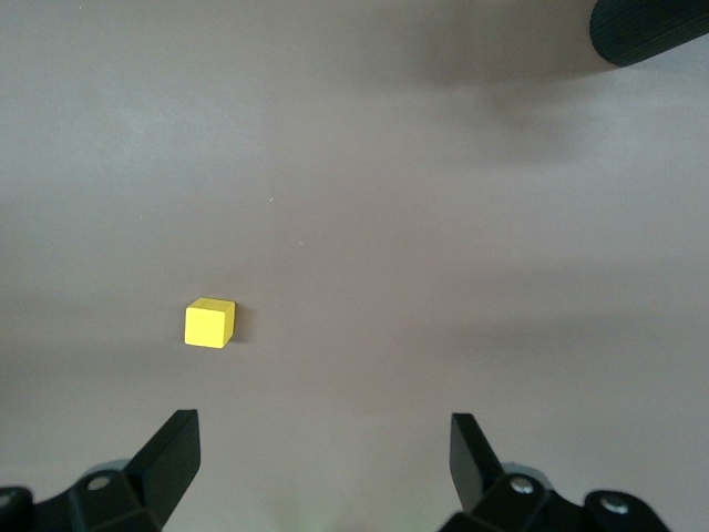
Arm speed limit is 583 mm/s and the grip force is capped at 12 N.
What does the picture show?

A small yellow block sits on a plain grey surface, with two black gripper fingers at the bottom and a dark ridged object in the top right corner.

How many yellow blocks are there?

There is one yellow block.

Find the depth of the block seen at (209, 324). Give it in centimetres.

Measured from the camera, the block seen at (209, 324) is 53.7 cm away.

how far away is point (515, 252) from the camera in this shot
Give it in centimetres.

Point (515, 252) is at a depth of 57.2 cm.

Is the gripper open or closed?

The gripper is open.

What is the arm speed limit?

583 mm/s

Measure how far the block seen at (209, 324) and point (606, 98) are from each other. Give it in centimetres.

distance from the block seen at (209, 324) to point (606, 98) is roughly 57.5 cm

